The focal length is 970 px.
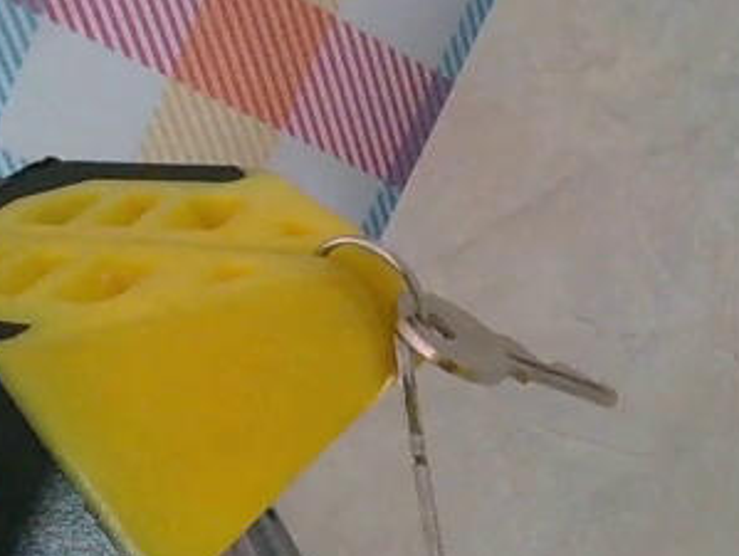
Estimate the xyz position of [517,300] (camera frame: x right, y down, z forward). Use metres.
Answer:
(0.076, 0.012, 0.499)

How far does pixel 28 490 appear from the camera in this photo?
0.344 ft

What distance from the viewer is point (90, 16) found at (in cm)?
62.8

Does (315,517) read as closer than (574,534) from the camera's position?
No

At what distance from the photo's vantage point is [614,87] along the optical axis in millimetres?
498

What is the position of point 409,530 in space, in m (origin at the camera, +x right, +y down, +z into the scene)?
(0.021, 0.134, 0.507)

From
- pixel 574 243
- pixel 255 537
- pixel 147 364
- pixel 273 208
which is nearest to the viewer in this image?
pixel 147 364

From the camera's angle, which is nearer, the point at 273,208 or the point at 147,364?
the point at 147,364

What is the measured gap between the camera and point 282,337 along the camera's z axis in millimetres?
100

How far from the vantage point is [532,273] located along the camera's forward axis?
1.633 ft

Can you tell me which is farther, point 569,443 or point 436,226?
point 436,226

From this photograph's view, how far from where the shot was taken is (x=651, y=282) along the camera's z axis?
42.0 centimetres

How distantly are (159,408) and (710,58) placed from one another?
0.40 m

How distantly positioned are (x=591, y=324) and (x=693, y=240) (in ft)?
0.20

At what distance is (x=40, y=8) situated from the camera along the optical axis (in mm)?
616

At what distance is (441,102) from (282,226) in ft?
2.07

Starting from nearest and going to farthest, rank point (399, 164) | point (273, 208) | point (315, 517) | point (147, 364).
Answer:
point (147, 364)
point (273, 208)
point (315, 517)
point (399, 164)

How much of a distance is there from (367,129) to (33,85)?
0.764 ft

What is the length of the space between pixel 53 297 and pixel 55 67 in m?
0.56

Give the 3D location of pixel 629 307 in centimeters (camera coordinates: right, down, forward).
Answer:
(11.3, 1.3, 42.7)

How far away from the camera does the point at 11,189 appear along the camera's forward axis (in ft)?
0.48

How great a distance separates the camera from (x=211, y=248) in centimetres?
11.1
